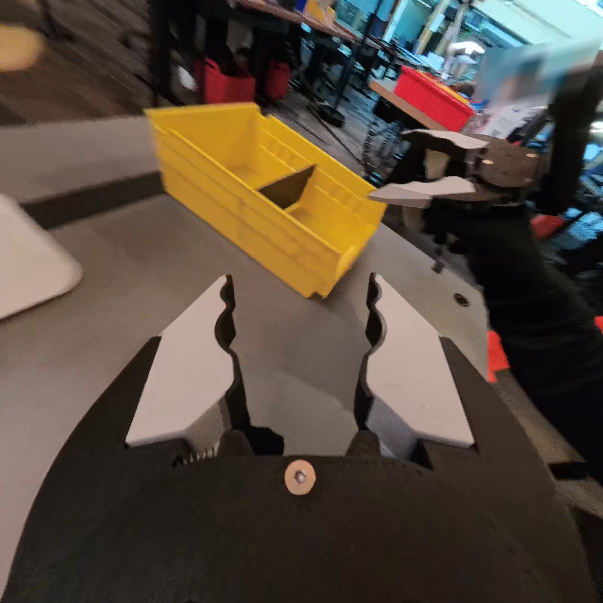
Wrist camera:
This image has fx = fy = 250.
**In this picture, how far from the camera is point (323, 492)?**
4.7 centimeters

**What's the camera depth reading for point (368, 367)?**
7.7 centimeters

**what is distance of point (556, 489) to the camera**
5.2 centimeters

**Depth to point (165, 298), please.**
28.2 centimeters

**which is deeper point (335, 446) or point (267, 236)**
Point (267, 236)

**Kindly provide the distance between point (179, 131) and point (267, 236).**
18.7 centimeters

**At what distance from the camera does point (179, 131) appear?**
33.5 centimeters

**Distance of point (323, 492) relative to point (335, 446)?**
24.3 centimeters

